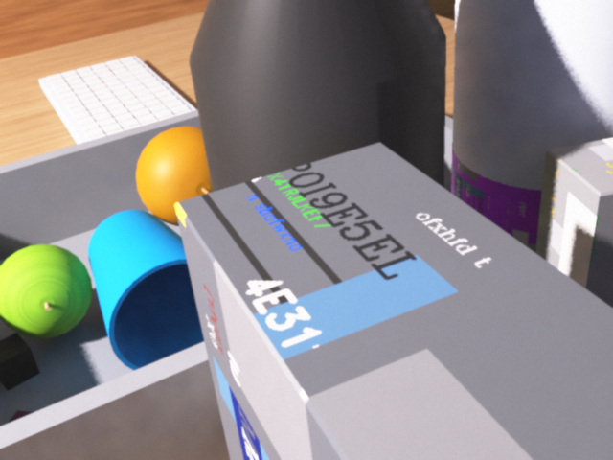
What distance is the cup at pixel (155, 300) from the camera at? [centimetres]
approximately 49.4cm
Depth of the surface at (234, 438) from the viewer? [centimetres]
approximately 21.5cm
the surface at (56, 378) or the surface at (311, 16) nearer to camera
the surface at (311, 16)
Camera-to-surface at (120, 157) range? [centimetres]
approximately 58.9cm
which of the surface at (593, 311) and the surface at (190, 28) does the camera see from farther away
the surface at (190, 28)
